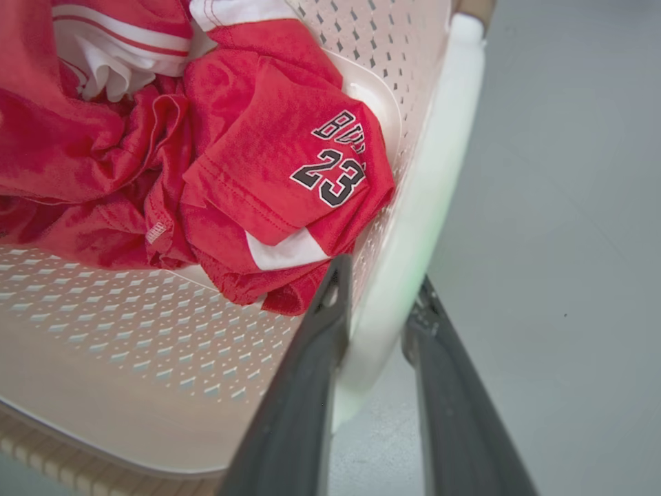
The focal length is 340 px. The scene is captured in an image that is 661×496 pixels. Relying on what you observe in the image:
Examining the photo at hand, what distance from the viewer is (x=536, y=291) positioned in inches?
9.14

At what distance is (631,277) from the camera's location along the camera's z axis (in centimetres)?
22.0

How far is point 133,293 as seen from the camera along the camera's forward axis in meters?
0.235

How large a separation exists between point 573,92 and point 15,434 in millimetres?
341

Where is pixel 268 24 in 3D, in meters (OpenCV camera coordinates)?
(-0.040, -0.144, 0.222)

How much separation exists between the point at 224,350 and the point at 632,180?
0.293 metres

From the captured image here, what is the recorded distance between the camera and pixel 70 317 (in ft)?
0.659

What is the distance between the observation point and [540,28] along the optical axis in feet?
0.708

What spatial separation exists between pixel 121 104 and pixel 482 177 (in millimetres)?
252

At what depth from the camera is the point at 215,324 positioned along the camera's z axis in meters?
0.225

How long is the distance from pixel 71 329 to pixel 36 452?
86mm

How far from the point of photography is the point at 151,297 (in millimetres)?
236

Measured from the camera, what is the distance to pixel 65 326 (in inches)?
7.64

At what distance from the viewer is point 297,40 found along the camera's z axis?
0.223 meters

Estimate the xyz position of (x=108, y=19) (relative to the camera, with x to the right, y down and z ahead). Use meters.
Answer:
(-0.135, -0.139, 0.214)

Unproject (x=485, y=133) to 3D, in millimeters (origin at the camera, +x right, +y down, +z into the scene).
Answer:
(109, -82, 230)

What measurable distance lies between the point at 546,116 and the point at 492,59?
0.055 metres

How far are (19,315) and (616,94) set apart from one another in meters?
0.388
